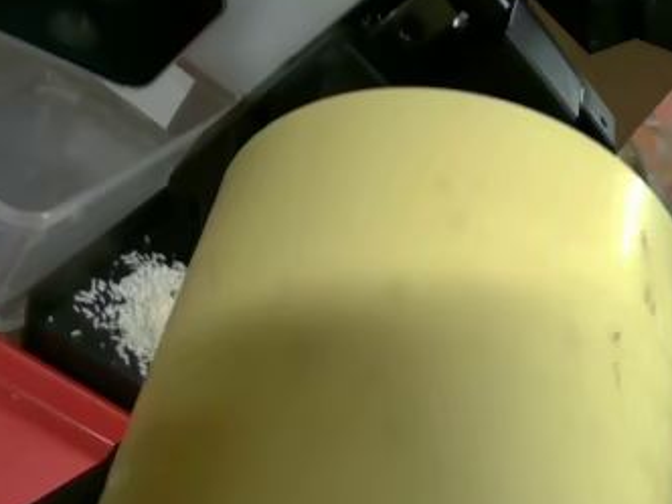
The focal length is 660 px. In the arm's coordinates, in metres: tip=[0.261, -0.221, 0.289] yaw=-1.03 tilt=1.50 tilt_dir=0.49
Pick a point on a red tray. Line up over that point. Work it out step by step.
Red tray: pixel (13, 428)
Going straight down, the gripper lands at: (423, 476)
Offset right in the image ≈ -0.086 m
Offset up in the image ≈ 0.197 m
Image right, in the arm's axes = (cos(yaw), sin(yaw)) = (cos(-1.03), sin(-1.03)) = (0.515, -0.857)
Image up, in the arm's axes = (-sin(yaw), cos(yaw)) = (0.857, 0.515)
Move = offset right × image right + offset up × image up = -0.086 × (0.515, -0.857) + 0.197 × (0.857, 0.515) = (0.125, 0.175) m
Target = tip + move = (0.261, -0.221) + (0.125, 0.175) = (0.386, -0.046) m
Distance to move = √(0.125² + 0.175²) = 0.215 m
Lined up to begin with (within 0.02 m)? 0.215 ≥ 0.02, so no
